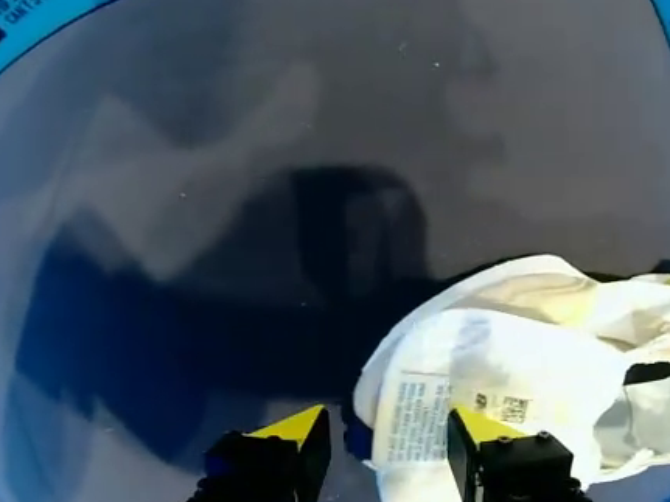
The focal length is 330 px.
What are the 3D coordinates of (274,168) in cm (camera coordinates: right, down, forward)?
(-3.2, -4.2, 16.3)

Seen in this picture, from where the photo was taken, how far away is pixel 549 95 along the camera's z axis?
6.36 inches

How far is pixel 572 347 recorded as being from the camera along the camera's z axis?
11.7 centimetres

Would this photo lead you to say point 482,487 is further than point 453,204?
No

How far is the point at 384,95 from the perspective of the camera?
6.35 inches

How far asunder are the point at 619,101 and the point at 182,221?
0.309 metres

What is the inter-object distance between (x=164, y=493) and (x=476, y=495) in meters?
0.230

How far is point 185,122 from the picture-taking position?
0.527 ft

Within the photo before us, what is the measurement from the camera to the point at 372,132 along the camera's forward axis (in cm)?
16.2

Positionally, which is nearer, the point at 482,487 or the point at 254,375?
the point at 482,487

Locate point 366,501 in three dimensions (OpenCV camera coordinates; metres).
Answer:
(0.014, 0.164, 0.171)

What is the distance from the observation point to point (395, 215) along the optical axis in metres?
0.164

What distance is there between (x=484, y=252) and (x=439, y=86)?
9.7 cm

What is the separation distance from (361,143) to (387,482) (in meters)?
0.159

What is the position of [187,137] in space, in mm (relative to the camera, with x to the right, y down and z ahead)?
(-83, -63, 161)

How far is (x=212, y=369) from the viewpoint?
167mm

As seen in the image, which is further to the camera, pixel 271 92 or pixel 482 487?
pixel 271 92

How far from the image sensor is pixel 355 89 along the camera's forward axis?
16.1 cm

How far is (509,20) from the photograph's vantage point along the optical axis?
159mm

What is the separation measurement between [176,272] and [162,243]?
0.060 ft

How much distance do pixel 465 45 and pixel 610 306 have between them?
183 millimetres
